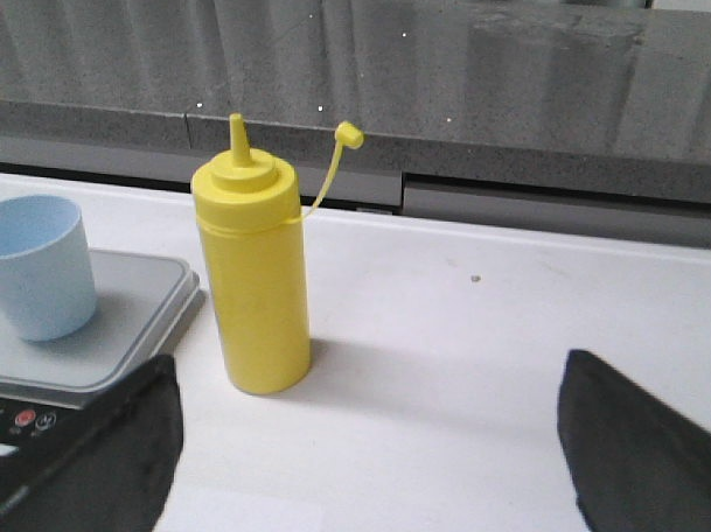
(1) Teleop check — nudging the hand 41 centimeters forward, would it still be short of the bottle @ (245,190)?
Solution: No.
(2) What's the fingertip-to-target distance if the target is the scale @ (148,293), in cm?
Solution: 37.2 centimeters, roughly.
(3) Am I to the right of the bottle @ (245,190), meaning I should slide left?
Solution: Yes.
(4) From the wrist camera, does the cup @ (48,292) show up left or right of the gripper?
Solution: That's left.
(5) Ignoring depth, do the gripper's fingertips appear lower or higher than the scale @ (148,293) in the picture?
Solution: In the picture, the gripper's fingertips appear lower than the scale @ (148,293).
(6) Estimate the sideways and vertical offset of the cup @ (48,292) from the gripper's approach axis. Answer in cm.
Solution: In the gripper frame, pointing the fingers straight at the cup @ (48,292) calls for a shift of 21.2 centimeters to the left and 9.3 centimeters down.
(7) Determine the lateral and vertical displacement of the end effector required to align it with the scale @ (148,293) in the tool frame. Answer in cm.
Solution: Move the gripper 17.6 centimeters to the left and 12.5 centimeters down.
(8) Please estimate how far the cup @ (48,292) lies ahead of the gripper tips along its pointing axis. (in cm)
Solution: I'd say 23.9 centimeters.
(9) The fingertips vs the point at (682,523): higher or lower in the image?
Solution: The fingertips are higher in the image.
